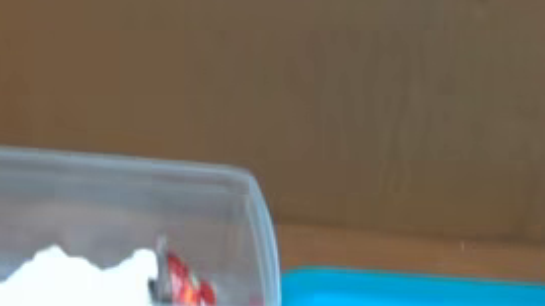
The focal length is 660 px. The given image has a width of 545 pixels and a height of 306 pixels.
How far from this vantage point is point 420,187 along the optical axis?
26.11 inches

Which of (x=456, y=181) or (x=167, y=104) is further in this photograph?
(x=456, y=181)

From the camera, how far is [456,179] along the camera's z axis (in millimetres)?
662

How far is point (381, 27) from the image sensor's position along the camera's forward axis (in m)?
0.596

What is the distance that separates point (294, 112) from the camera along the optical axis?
0.622 meters

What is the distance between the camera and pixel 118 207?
48.2cm

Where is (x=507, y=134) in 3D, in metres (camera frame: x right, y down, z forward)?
(0.216, -0.018, 0.648)

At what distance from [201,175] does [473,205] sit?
12.53 inches

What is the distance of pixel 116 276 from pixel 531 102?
1.342 ft

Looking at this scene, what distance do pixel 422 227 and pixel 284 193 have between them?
0.143m

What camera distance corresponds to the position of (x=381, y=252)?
2.066 ft

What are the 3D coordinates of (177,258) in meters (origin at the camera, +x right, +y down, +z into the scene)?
(-0.072, 0.078, 0.486)

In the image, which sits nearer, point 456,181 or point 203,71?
point 203,71

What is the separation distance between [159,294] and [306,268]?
144mm

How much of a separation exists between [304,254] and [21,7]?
338mm

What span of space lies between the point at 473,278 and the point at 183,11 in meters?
0.347

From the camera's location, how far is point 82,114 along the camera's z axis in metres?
0.606

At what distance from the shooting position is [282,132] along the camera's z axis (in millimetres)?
628

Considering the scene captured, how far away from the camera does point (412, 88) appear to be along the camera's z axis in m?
0.621

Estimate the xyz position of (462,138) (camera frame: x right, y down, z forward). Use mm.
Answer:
(176, -14, 646)
